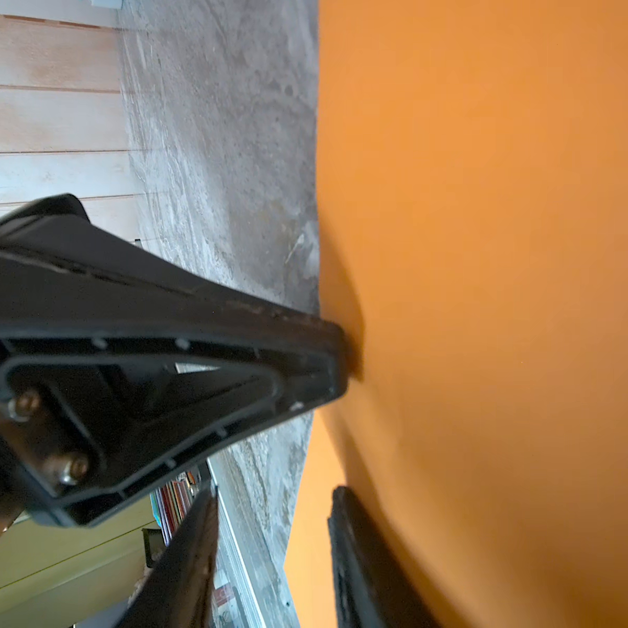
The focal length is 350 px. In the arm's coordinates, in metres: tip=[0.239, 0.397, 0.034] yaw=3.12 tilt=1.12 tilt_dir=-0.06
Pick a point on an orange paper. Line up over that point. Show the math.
Orange paper: at (555, 272)
Where the gripper would land: (336, 483)
Error right in the image ≈ 0.036 m
Error up in the image ≈ 0.072 m
Image right, in the arm's axes = (cos(yaw), sin(yaw)) = (cos(3.12), sin(3.12)) = (-1.000, 0.022)
Image up, in the arm's axes = (-sin(yaw), cos(yaw)) = (-0.022, -1.000)
Move = error right · image right + error up · image up = 0.036 · (-1.000, 0.022) + 0.072 · (-0.022, -1.000) = (-0.038, -0.071) m
Target = tip + move = (0.239, 0.397) + (-0.038, -0.071) = (0.201, 0.326) m
Distance to move = √((-0.038)² + (-0.071)²) = 0.081 m
Lined up before the move (within 0.02 m)? 0.081 ≥ 0.02, so no
